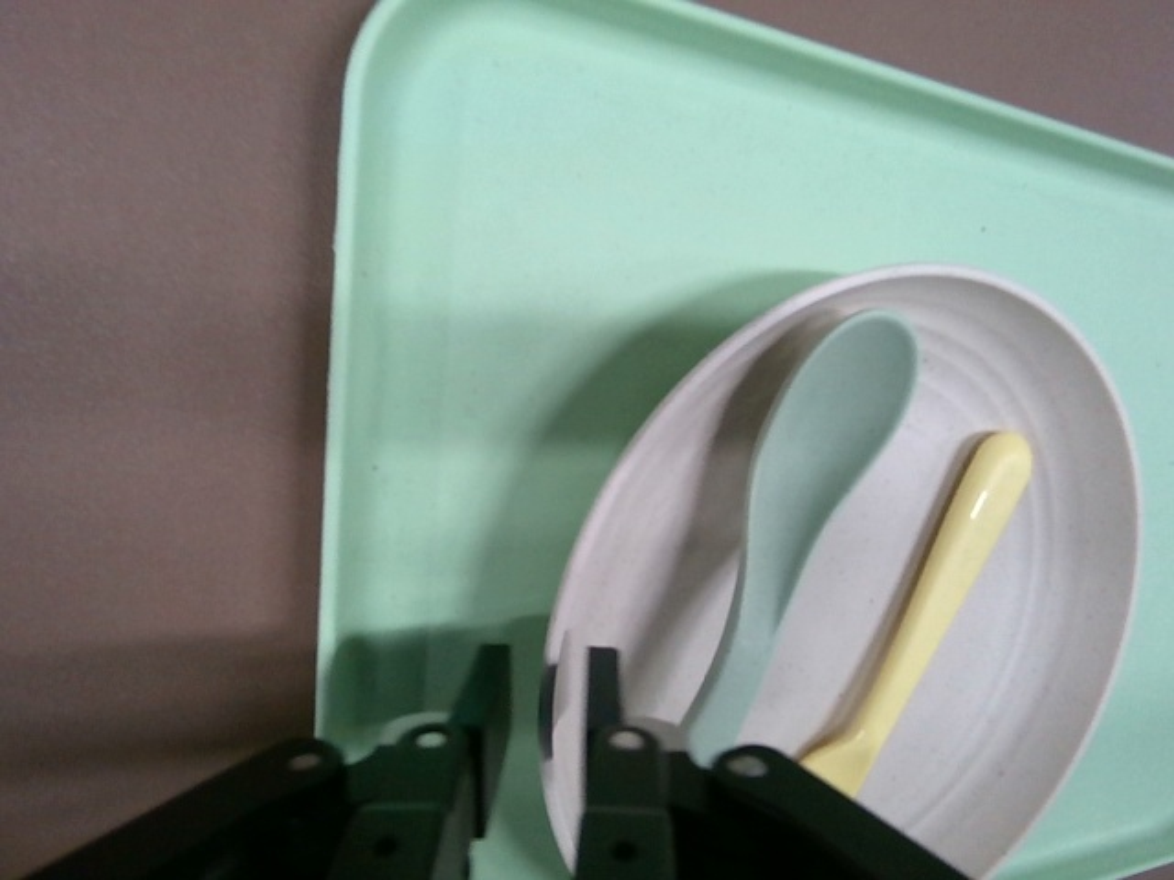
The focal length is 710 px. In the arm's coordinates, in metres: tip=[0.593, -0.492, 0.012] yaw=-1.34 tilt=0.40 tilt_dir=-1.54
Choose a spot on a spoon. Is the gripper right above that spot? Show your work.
Spoon: at (841, 404)
Spot straight below the gripper: (548, 716)
Gap right in the picture ≈ 0.077 m
Gap up in the picture ≈ 0.068 m
Picture right, in the arm's axes = (cos(yaw), sin(yaw)) = (cos(-1.34), sin(-1.34)) = (0.229, -0.973)
Picture up, in the arm's axes = (-sin(yaw), cos(yaw)) = (0.973, 0.229)
Move = gap right × picture right + gap up × picture up = 0.077 × (0.229, -0.973) + 0.068 × (0.973, 0.229) = (0.084, -0.059) m
New position = tip + move = (0.593, -0.492) + (0.084, -0.059) = (0.677, -0.551) m
Distance to move = √(0.084² + (-0.059)²) = 0.103 m
Lined up (within 0.02 m)? 0.103 ≥ 0.02, so no
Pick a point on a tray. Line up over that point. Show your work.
Tray: at (584, 184)
Spot straight below the gripper: (548, 716)
Gap right in the picture ≈ 0.015 m
Gap up in the picture ≈ 0.120 m
Picture right, in the arm's axes = (cos(yaw), sin(yaw)) = (cos(-1.34), sin(-1.34)) = (0.229, -0.973)
Picture up, in the arm's axes = (-sin(yaw), cos(yaw)) = (0.973, 0.229)
Move = gap right × picture right + gap up × picture up = 0.015 × (0.229, -0.973) + 0.120 × (0.973, 0.229) = (0.120, 0.013) m
New position = tip + move = (0.593, -0.492) + (0.120, 0.013) = (0.713, -0.479) m
Distance to move = √(0.120² + 0.013²) = 0.121 m
Lined up before the move (within 0.02 m)? 0.121 ≥ 0.02, so no
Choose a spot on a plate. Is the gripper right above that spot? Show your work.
Plate: at (993, 732)
Spot straight below the gripper: (548, 716)
Gap right in the picture ≈ 0.155 m
Gap up in the picture ≈ -0.046 m
Picture right, in the arm's axes = (cos(yaw), sin(yaw)) = (cos(-1.34), sin(-1.34)) = (0.229, -0.973)
Picture up, in the arm's axes = (-sin(yaw), cos(yaw)) = (0.973, 0.229)
Move = gap right × picture right + gap up × picture up = 0.155 × (0.229, -0.973) + (-0.046) × (0.973, 0.229) = (-0.009, -0.161) m
New position = tip + move = (0.593, -0.492) + (-0.009, -0.161) = (0.584, -0.653) m
Distance to move = √((-0.009)² + (-0.161)²) = 0.161 m
Lined up (within 0.02 m)? 0.161 ≥ 0.02, so no
